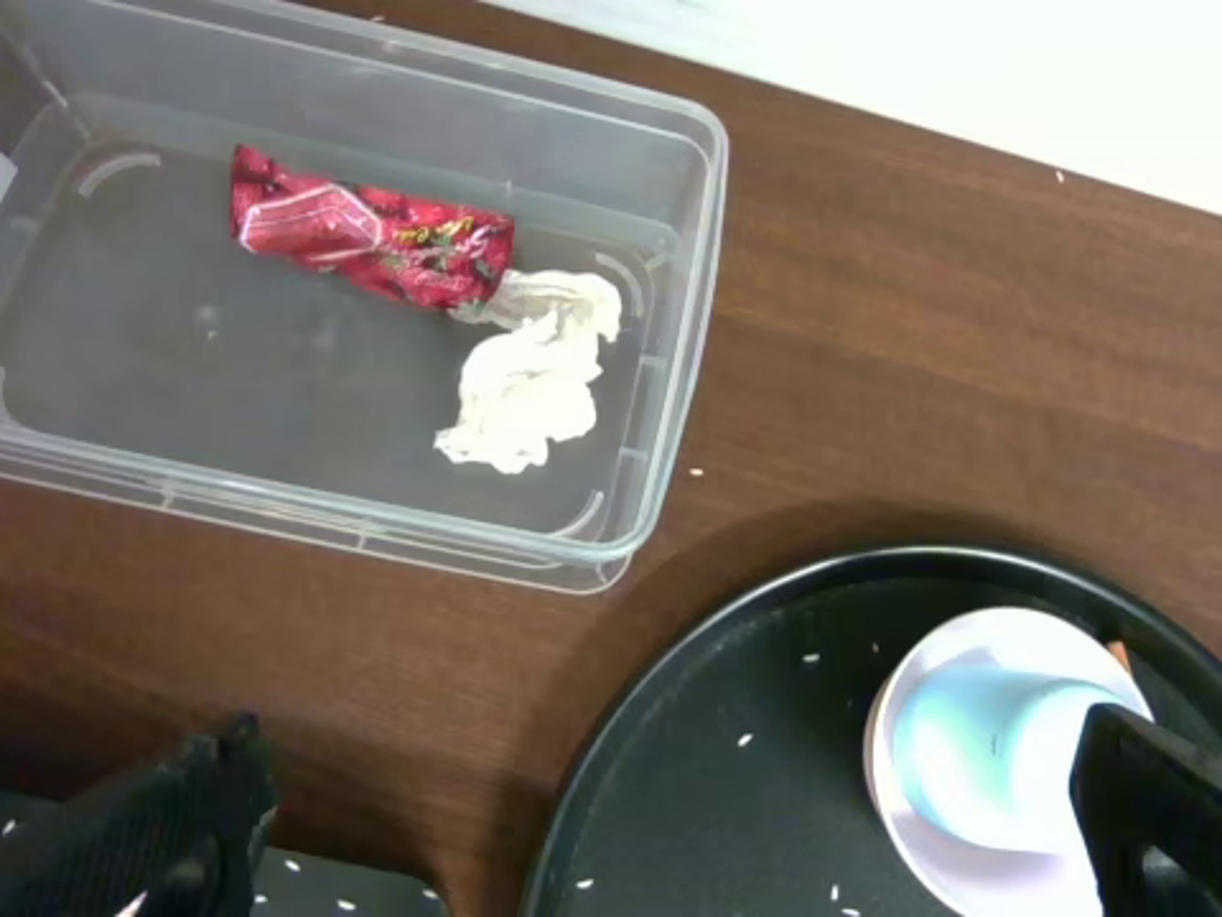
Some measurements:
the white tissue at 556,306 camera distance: 37.2 centimeters
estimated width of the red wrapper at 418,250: 4.5 centimeters
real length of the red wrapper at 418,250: 13.2 centimeters
